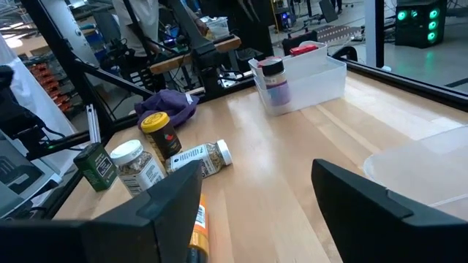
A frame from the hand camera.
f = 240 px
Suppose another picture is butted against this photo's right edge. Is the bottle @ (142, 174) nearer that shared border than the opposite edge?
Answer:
no
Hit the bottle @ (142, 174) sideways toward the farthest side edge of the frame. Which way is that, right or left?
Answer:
right
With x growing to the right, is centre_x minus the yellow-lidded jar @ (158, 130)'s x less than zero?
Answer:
no
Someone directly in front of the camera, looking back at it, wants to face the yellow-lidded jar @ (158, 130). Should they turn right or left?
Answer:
right
